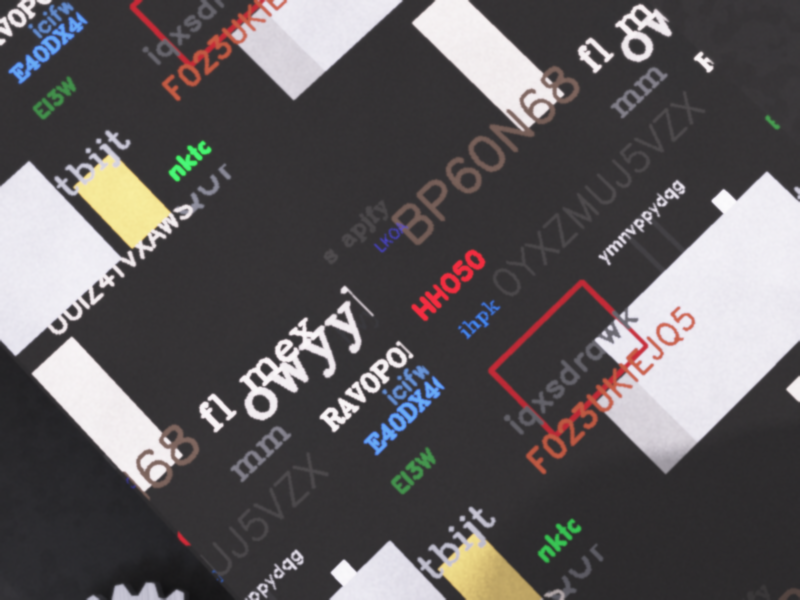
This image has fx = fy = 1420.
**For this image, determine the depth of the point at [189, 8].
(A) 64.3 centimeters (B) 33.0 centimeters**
B

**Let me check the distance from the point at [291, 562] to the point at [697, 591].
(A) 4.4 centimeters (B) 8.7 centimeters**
B

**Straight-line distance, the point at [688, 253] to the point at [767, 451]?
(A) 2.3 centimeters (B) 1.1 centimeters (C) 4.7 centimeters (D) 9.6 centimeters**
C

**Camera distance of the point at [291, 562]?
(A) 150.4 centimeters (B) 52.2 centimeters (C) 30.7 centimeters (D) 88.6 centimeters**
C

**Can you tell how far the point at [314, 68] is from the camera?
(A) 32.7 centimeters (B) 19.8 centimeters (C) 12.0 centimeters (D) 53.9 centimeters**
A

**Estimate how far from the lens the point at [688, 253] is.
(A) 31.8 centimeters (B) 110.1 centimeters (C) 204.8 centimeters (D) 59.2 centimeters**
A

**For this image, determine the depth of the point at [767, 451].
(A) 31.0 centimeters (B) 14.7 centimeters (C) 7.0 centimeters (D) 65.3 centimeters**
A

